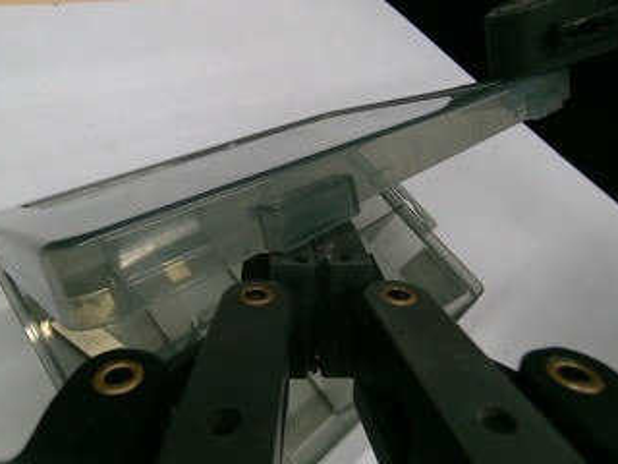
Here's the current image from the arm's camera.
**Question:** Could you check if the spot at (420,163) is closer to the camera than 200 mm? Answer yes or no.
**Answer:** yes

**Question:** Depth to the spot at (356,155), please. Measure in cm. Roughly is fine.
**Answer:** About 10 cm.

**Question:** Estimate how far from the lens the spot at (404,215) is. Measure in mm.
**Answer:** The spot at (404,215) sits about 252 mm away.

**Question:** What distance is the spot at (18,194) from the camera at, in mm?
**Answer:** Estimated at 202 mm.

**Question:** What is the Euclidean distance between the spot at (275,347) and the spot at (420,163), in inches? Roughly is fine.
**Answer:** It comes to 3 in.

